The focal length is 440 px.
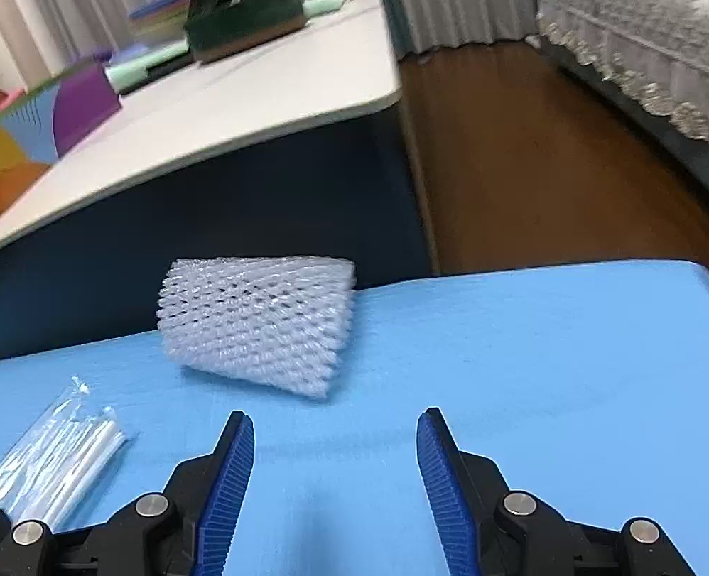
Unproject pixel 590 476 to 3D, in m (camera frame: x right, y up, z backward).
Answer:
(0.085, -0.065, -0.128)

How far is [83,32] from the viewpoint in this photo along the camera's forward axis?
1.62 metres

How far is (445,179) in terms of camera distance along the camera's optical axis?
0.92 m

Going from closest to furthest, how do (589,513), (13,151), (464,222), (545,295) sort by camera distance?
(589,513)
(545,295)
(13,151)
(464,222)

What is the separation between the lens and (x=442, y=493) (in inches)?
3.57

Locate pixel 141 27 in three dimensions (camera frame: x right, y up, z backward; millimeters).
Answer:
(-355, 455, -585)

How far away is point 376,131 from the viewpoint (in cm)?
16.6

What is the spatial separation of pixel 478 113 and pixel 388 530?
1.22 metres

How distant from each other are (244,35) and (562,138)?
2.721ft

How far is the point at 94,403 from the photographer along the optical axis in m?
0.22

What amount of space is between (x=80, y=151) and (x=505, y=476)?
0.38 meters

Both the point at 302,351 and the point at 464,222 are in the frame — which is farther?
the point at 464,222

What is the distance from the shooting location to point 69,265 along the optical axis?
8.47 inches

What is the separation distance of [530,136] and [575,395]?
993mm

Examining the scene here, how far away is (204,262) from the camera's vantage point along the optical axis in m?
0.20

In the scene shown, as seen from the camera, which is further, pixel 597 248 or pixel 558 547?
pixel 597 248

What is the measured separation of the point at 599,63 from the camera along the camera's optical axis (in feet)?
2.84

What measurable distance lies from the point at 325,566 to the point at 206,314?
11.9 centimetres

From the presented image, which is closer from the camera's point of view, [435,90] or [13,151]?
[13,151]

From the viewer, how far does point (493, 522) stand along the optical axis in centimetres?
7.2

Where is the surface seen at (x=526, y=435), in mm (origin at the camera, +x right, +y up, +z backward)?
(65, -54, -148)

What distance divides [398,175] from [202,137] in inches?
3.60

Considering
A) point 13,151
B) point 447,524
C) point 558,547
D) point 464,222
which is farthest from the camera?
point 464,222
